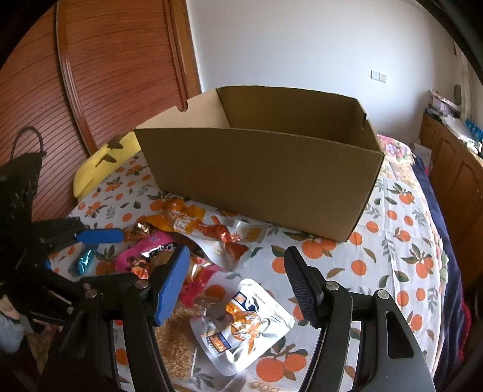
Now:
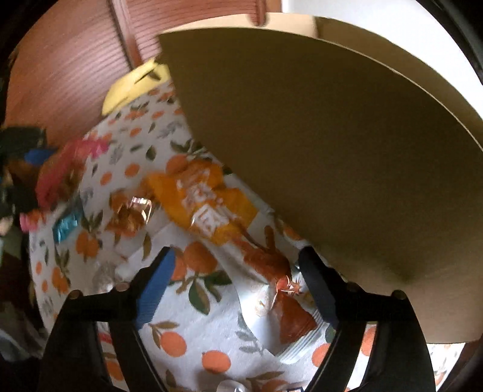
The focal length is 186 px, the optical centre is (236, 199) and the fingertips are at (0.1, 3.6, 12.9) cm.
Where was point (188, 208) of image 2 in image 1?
[170, 223]
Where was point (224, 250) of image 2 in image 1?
[193, 234]
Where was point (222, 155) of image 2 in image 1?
[181, 191]
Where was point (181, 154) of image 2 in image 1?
[157, 200]
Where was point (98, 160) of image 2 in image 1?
[96, 219]
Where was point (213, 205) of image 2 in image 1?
[181, 217]
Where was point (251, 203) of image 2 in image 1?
[202, 208]
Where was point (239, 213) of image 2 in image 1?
[196, 216]
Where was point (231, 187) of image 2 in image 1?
[190, 206]
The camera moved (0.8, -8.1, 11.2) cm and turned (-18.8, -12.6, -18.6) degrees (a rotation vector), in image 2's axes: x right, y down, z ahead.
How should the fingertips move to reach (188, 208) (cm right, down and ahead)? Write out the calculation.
Match in image 1: (170, 223)
Lens distortion: small
Corrected for the turn = (170, 223) rotated by (18.8, 12.6, 18.6) degrees = (218, 147)
Disparity in y = 147 - 208 = -61 px
Pixels from centre = 147 - 199 = -52 px
Depth = (focal length · move down - pixels from centre · move ahead) / disparity = (186 · (-8.1) - (-52) · 11.2) / (-61) = (-1506.6 - (-582.4)) / (-61) = -924.2 / (-61) = 15.2 cm
Right of the camera = (x - centre x) · depth / focal length = (188 - 236) · 15.2 / 186 = -3.9 cm
Down from the camera = (y - centre y) · depth / focal length = (208 - 199) · 15.2 / 186 = 0.7 cm
From the fingertips = (right, down, depth) - fingertips = (-3.9, 0.7, 15.2) - (0.1, 3.6, 12.9) = (-4.0, -2.9, 2.3) cm
Between the fingers? no
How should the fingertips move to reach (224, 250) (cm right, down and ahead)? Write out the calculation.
Match in image 1: (193, 234)
Lens distortion: small
Corrected for the turn = (193, 234) rotated by (18.8, 12.6, 18.6) degrees = (235, 164)
Disparity in y = 164 - 250 = -86 px
Pixels from centre = 164 - 199 = -35 px
Depth = (focal length · move down - pixels from centre · move ahead) / disparity = (186 · (-8.1) - (-35) · 11.2) / (-86) = (-1506.6 - (-392)) / (-86) = -1114.6 / (-86) = 13.0 cm
Right of the camera = (x - centre x) · depth / focal length = (224 - 236) · 13.0 / 186 = -0.8 cm
Down from the camera = (y - centre y) · depth / focal length = (250 - 199) · 13.0 / 186 = 3.6 cm
From the fingertips = (right, down, depth) - fingertips = (-0.8, 3.6, 13.0) - (0.1, 3.6, 12.9) = (-0.9, 0.0, 0.1) cm
Between the fingers? yes
